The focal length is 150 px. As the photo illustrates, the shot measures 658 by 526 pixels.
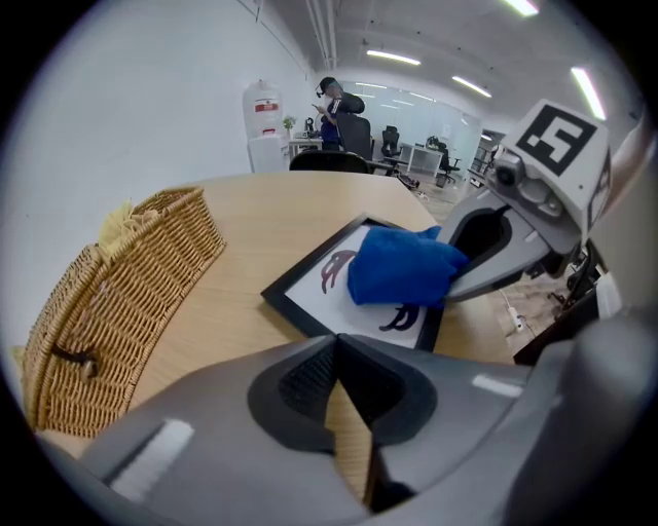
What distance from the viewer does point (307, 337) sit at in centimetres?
11.7

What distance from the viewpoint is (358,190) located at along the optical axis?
0.35 m

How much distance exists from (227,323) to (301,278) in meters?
0.09

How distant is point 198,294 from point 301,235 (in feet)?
0.50

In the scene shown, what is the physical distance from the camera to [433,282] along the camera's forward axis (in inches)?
4.28

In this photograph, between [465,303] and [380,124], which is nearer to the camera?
[465,303]

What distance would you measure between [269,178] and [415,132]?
4763 mm

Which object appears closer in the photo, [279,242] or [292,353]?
[292,353]

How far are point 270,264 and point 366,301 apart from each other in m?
0.12

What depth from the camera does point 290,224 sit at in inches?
9.45

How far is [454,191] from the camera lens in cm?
261.8

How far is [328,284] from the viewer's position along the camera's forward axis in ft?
0.51

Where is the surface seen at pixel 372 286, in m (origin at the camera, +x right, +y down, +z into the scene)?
(0.033, 0.018, 0.118)

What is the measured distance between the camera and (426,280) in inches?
4.30

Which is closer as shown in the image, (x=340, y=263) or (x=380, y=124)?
(x=340, y=263)

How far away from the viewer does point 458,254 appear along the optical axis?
109 millimetres

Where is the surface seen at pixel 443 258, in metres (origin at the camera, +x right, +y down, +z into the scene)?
(0.089, -0.004, 0.105)

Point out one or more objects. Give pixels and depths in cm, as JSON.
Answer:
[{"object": "cloth", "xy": [401, 268], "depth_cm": 11.1}]
